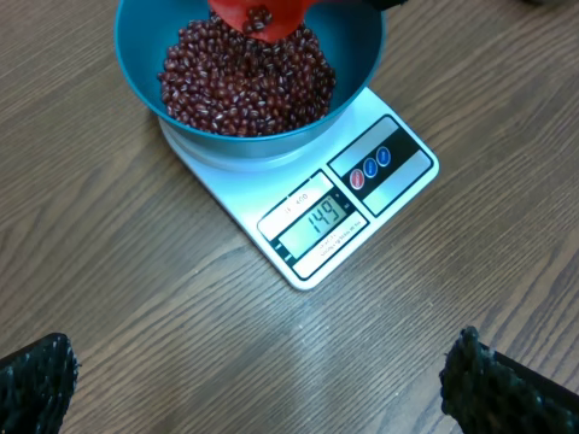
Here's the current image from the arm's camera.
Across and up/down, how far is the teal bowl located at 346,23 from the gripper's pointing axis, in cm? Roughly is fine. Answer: You'd move 6 centimeters right and 7 centimeters up.
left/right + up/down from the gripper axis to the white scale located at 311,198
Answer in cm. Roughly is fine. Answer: Go 3 centimeters right and 4 centimeters down.
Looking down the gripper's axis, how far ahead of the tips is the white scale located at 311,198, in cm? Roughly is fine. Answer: Roughly 20 centimeters ahead of the tips.
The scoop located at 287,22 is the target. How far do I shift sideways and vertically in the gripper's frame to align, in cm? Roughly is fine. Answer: It's 1 centimeter right and 7 centimeters up in the gripper's frame.
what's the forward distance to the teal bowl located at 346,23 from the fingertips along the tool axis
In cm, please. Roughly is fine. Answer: Close to 24 centimeters.
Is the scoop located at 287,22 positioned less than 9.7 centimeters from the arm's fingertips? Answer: no
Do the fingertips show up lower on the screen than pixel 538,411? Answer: No.
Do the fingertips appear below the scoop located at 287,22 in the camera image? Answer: Yes.
